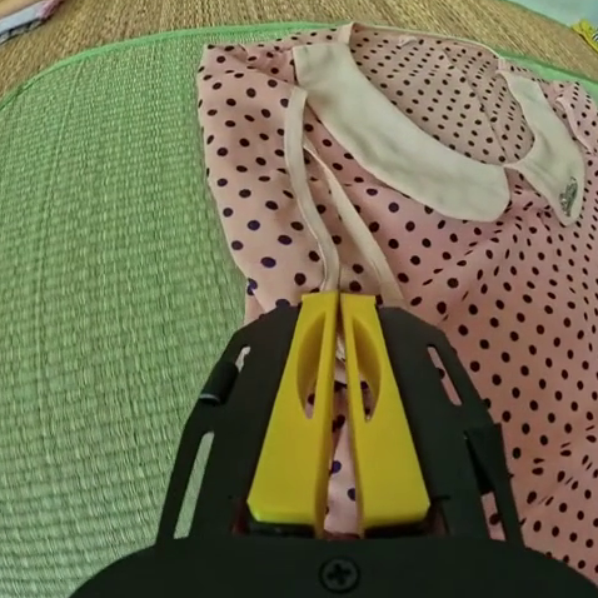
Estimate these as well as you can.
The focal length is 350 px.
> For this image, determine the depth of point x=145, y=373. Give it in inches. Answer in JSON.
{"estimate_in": 8.1}
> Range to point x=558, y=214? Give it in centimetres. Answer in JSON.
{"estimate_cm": 28.6}
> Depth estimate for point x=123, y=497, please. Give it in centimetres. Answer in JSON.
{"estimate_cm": 17.6}
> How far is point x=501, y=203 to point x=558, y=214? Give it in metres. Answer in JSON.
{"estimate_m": 0.082}
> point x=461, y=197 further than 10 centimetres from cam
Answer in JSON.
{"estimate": true}
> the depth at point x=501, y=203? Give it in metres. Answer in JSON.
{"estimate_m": 0.272}
